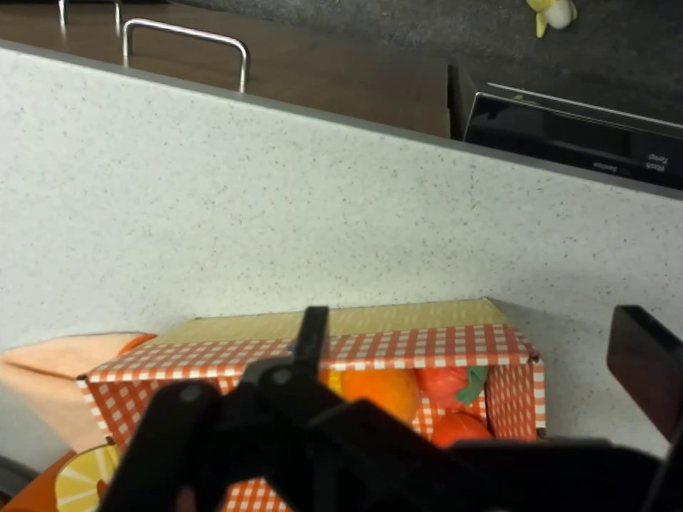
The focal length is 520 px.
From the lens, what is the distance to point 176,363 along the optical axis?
313 millimetres

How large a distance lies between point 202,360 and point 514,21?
1003 mm

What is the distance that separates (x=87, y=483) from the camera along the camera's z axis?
13.39 inches

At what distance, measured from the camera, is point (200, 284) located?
0.398 meters

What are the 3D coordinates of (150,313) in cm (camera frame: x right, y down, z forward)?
(-15.0, 4.5, 42.0)

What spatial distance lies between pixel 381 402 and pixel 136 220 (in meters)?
0.218

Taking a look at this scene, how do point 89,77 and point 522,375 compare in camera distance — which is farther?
point 89,77

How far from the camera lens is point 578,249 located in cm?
32.7

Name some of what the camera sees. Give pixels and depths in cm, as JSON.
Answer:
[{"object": "counter", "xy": [265, 214], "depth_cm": 36.1}, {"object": "glossy black control panel", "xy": [642, 157], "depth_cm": 35.4}]

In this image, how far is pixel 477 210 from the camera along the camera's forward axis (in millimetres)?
330

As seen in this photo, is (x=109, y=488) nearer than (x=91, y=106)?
Yes

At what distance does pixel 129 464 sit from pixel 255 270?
11.58 inches

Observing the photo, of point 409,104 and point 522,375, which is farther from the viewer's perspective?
point 409,104

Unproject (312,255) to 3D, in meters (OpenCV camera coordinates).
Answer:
(-0.020, 0.000, 0.367)

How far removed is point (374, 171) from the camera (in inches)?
13.09

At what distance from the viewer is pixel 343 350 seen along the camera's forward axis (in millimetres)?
296

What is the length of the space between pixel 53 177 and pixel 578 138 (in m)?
0.373

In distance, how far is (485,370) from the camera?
0.325m
